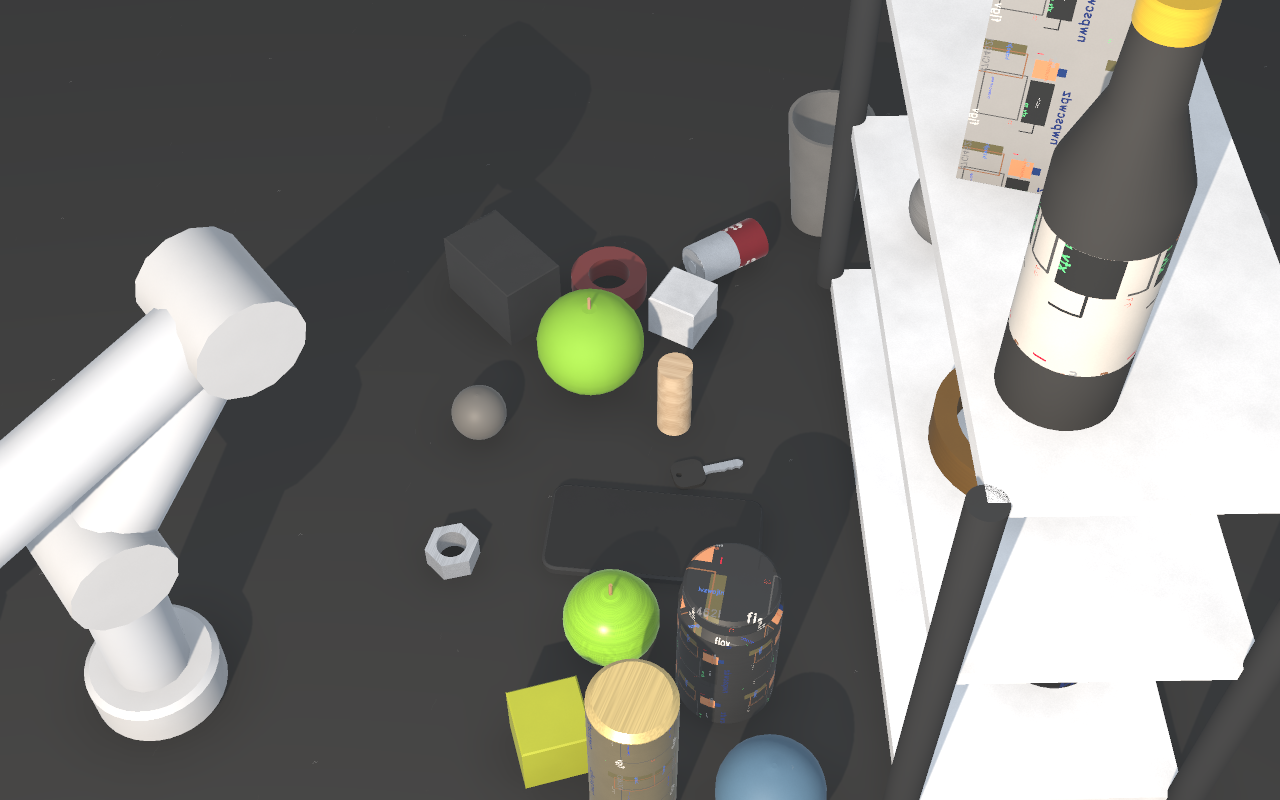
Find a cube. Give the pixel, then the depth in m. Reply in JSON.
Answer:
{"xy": [549, 731], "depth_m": 0.960}

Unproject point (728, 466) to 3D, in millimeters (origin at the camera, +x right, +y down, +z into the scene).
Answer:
(64, 48, 1138)

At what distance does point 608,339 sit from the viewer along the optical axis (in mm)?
1133

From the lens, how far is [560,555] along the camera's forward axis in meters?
1.084

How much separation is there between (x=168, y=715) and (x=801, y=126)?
25.52 inches

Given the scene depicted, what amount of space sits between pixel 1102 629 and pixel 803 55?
727 millimetres

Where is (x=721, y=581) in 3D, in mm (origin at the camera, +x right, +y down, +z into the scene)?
(48, 107, 937)

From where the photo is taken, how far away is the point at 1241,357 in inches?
30.67

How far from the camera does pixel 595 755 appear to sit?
2.931 ft

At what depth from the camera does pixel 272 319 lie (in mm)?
827

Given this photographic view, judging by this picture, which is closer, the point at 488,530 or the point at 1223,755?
the point at 1223,755

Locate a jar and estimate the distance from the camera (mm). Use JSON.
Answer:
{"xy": [728, 632], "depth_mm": 925}

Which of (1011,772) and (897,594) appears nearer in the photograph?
(1011,772)

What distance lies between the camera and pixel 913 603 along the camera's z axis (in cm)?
105.6

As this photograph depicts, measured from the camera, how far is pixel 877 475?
112.3 cm

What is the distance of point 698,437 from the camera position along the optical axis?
3.802 feet

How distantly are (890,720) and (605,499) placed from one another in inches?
9.92

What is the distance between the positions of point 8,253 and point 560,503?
51.8cm

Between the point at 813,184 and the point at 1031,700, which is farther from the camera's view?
the point at 813,184
